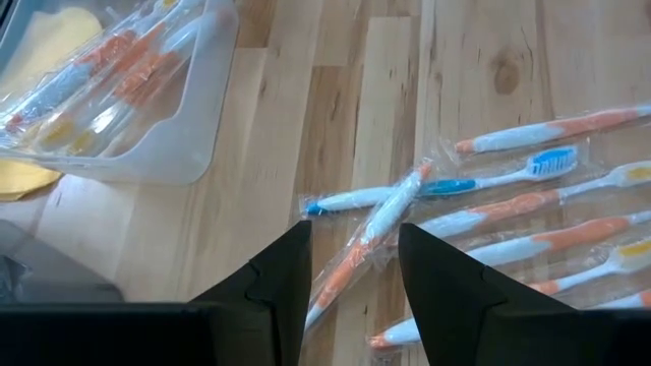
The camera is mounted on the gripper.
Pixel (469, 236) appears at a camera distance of 8.6 in.
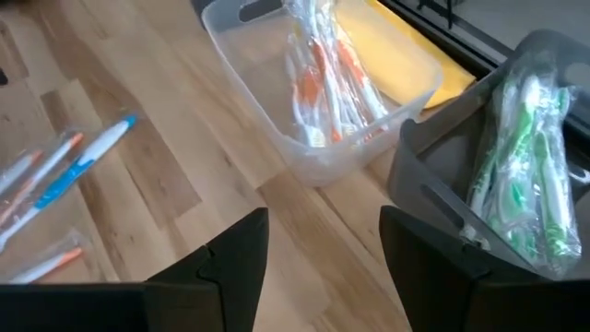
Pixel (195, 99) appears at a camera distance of 13.0 in.
